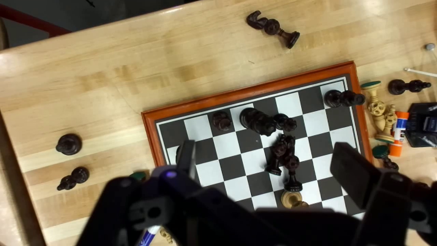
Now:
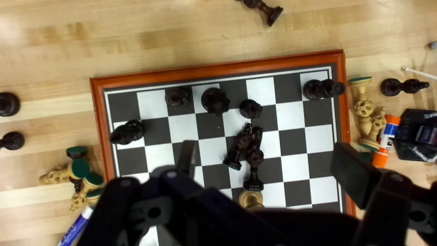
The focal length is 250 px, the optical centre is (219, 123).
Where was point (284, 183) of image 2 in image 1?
[318, 181]
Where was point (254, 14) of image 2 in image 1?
[274, 39]
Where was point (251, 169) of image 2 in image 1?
[290, 173]
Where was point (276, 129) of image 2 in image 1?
[306, 136]
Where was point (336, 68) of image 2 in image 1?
[350, 77]
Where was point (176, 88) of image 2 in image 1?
[217, 112]
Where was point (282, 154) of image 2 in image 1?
[313, 156]
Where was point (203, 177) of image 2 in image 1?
[248, 184]
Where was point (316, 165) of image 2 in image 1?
hidden
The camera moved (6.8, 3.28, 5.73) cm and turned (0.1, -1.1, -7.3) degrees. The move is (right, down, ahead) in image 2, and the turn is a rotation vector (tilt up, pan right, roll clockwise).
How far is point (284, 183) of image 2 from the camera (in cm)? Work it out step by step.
Match in image 1: (318, 181)
Lens distortion: small
With the camera's turn undone = (318, 181) rotated by (-0.1, 1.1, 7.3) degrees = (315, 194)
Parallax in x = 315 − 284 = 31 px
Pixels from centre = 315 − 219 = 96 px
Depth = (focal length × move right − pixels from centre × move ahead) / parallax = (250 × 6.8 − 96 × 5.73) / 31 = (1700 − 550.08) / 31 = 1149.92 / 31 = 37.1 cm
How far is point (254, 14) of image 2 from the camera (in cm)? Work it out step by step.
Match in image 1: (274, 39)
Lens distortion: small
With the camera's turn undone = (274, 39) rotated by (-0.1, 1.1, 7.3) degrees = (289, 47)
Parallax in x = 289 − 254 = 35 px
Pixels from centre = 289 − 219 = 70 px
Depth = (focal length × move right − pixels from centre × move ahead) / parallax = (250 × 6.8 − 70 × 5.73) / 35 = (1700 − 401.1) / 35 = 1298.9 / 35 = 37.1 cm
